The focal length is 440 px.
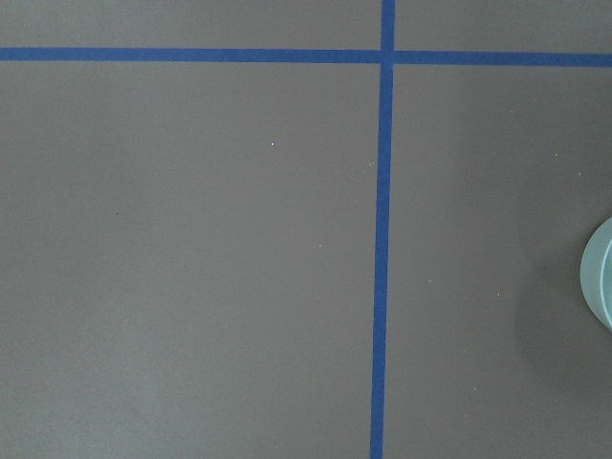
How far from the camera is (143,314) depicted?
0.355 metres

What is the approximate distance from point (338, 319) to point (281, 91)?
18.4 centimetres

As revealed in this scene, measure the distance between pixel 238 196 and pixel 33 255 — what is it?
172mm

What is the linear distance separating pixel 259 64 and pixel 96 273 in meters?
0.210

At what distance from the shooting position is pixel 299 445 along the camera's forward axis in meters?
0.358

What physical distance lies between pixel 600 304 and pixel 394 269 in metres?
0.145

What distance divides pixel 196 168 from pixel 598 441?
385 millimetres

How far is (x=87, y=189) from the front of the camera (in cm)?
35.0

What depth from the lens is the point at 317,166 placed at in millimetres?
345

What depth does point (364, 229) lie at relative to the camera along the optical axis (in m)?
0.347

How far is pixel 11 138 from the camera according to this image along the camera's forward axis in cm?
34.9

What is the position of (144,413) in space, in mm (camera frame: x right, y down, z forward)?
(-131, 148, 360)

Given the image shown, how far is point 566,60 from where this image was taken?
13.18 inches

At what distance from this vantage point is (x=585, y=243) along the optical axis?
0.343 meters

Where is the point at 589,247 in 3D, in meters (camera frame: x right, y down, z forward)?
(0.213, 0.012, 0.333)

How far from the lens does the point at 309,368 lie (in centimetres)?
35.4

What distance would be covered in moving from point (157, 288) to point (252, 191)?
109 mm

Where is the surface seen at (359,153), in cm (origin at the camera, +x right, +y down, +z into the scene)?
(4.1, -6.0, 34.3)
